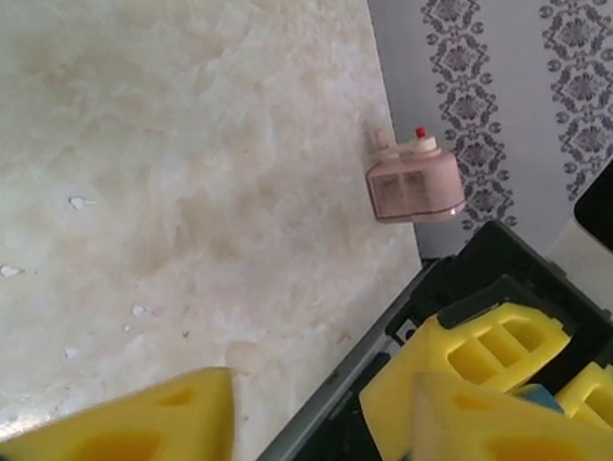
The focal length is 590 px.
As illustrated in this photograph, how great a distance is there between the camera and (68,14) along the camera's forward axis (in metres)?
0.32

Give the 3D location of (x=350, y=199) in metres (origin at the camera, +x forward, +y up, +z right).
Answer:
(0.575, 0.031, 0.043)

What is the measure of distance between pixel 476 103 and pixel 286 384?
0.41 m

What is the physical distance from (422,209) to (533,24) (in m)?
0.25

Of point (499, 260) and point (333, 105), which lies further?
point (333, 105)

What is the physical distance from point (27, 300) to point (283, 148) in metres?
0.25

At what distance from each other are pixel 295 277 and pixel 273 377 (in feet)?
0.27

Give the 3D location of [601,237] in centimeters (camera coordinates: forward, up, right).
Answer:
(17.5, -0.2, 9.0)

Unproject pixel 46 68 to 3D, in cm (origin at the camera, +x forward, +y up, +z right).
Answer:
(30.3, 8.5, -13.7)

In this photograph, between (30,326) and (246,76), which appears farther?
(246,76)

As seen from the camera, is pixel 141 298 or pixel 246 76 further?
pixel 246 76

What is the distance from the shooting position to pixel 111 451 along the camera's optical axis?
7.6cm

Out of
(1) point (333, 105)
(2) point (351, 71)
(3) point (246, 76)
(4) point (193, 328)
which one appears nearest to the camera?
(4) point (193, 328)

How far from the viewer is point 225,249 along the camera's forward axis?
0.41m

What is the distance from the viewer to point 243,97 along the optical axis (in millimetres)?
442

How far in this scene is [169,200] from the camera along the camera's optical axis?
372 millimetres

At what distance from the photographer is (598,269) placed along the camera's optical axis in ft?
0.63

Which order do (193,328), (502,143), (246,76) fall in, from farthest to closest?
(502,143) > (246,76) > (193,328)

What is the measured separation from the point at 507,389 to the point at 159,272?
0.845ft

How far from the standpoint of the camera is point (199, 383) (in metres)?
0.09

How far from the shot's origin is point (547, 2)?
61.5cm

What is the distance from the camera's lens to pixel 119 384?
333mm

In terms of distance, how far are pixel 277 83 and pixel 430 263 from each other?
380mm
